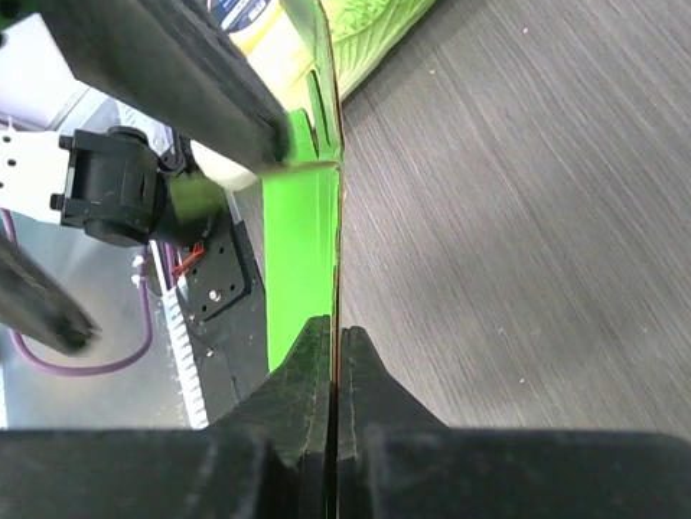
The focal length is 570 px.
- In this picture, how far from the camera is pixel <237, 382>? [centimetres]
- The camera is 49.8 centimetres from pixel <237, 382>.
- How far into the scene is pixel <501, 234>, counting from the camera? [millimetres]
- It's roughly 379 millimetres from the lens.
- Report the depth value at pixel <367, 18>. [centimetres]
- The camera is 40.6 centimetres from pixel <367, 18>.
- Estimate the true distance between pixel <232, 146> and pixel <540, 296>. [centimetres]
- ~28.5 centimetres
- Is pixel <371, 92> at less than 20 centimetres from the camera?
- No
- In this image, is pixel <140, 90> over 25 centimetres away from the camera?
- No
